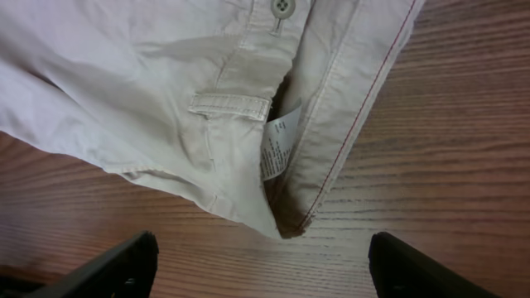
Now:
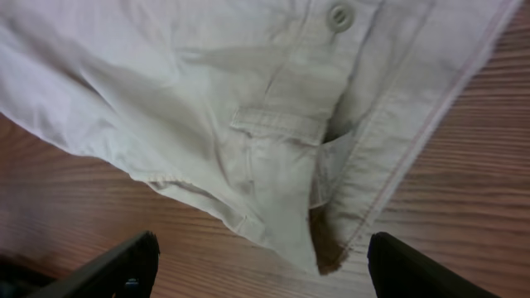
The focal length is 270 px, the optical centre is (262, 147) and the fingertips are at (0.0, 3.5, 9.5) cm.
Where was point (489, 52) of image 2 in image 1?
[411, 29]
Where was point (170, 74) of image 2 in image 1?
[132, 69]
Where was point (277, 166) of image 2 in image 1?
[230, 142]
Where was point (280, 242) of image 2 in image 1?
[245, 213]
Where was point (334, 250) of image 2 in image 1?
[299, 218]
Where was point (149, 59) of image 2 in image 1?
[111, 57]
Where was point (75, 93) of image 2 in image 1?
[39, 90]
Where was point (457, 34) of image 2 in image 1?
[385, 14]
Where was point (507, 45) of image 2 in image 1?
[428, 21]
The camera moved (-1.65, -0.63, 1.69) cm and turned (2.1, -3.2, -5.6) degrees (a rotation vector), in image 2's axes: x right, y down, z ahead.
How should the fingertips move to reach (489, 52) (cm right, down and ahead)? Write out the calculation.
In image 1: (411, 29)
Lens distortion: small
With the camera's turn undone = (411, 29) rotated by (-2.1, 3.2, 5.6) degrees = (440, 53)
Shift in x = 440 - 489 = -49 px
Pixels from centre = 440 - 262 = 178 px
Depth = (focal length * move right - pixels from centre * move ahead) / shift = (270 * (-1.65) - 178 * 1.69) / (-49) = (-445.5 - 300.82) / (-49) = -746.32 / (-49) = 15.2 cm
Right of the camera = (x - centre x) * depth / focal length = (489 - 262) * 15.2 / 270 = 12.8 cm
Down from the camera = (y - centre y) * depth / focal length = (52 - 147) * 15.2 / 270 = -5.3 cm
Offset = (right, down, depth) - fingertips = (12.8, -5.3, 15.2) - (0.0, 3.5, 9.5) = (12.8, -8.8, 5.7) cm
Would the fingertips close on that exact spot? no
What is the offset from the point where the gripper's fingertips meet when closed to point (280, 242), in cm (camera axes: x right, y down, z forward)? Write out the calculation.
In image 1: (245, 213)
Lens distortion: small
With the camera's turn undone = (245, 213) rotated by (-2.1, 3.2, 5.6) degrees = (253, 222)
Shift in x = 253 - 280 = -27 px
Pixels from centre = 253 - 262 = -9 px
Depth = (focal length * move right - pixels from centre * move ahead) / shift = (270 * (-1.65) - (-9) * 1.69) / (-27) = (-445.5 - (-15.21)) / (-27) = -430.29 / (-27) = 15.9 cm
Right of the camera = (x - centre x) * depth / focal length = (280 - 262) * 15.9 / 270 = 1.1 cm
Down from the camera = (y - centre y) * depth / focal length = (242 - 147) * 15.9 / 270 = 5.6 cm
Offset = (right, down, depth) - fingertips = (1.1, 5.6, 15.9) - (0.0, 3.5, 9.5) = (1.1, 2.1, 6.4) cm
Would the fingertips close on that exact spot? no
